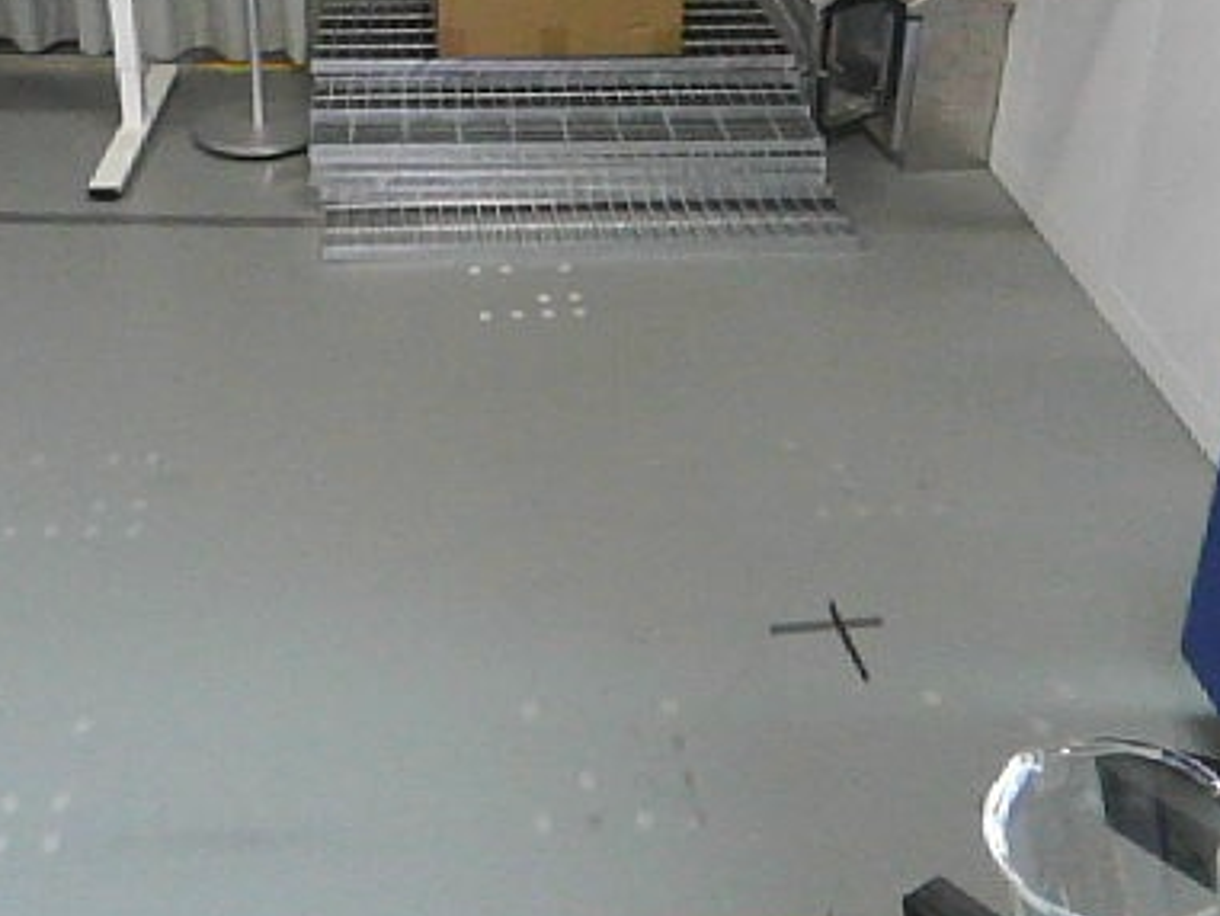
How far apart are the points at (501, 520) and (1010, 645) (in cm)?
65.4
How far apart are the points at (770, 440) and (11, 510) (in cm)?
108.7
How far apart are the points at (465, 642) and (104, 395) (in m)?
0.764
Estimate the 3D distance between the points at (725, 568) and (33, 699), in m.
0.874
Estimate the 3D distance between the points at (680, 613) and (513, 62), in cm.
146.5
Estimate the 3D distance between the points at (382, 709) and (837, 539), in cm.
64.5
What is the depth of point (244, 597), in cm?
203.2
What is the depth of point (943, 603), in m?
2.022
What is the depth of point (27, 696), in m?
1.830
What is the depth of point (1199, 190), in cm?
230.4
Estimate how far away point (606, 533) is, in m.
2.177
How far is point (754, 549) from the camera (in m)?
2.082
